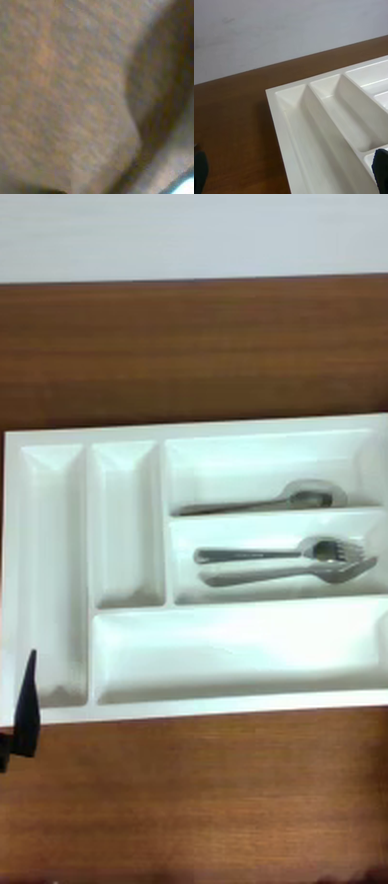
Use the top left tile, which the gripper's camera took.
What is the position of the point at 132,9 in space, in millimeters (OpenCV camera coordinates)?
(8, -20, 78)

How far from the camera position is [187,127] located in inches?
3.43

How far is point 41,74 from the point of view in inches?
3.25

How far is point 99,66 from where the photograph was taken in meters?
0.082

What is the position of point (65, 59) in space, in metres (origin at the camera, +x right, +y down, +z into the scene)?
(-0.008, -0.009, 0.081)

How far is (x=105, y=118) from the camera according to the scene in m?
0.086

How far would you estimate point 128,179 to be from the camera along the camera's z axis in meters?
0.092

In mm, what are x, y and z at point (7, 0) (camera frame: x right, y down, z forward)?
(-22, -23, 77)

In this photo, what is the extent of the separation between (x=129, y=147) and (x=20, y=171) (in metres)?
0.031

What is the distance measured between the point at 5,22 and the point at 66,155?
3.8cm

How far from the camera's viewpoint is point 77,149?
89mm

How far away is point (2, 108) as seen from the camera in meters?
0.085

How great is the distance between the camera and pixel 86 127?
8.7cm

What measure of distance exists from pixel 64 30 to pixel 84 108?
0.021m

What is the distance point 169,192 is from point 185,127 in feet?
0.061

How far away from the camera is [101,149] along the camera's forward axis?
0.089m
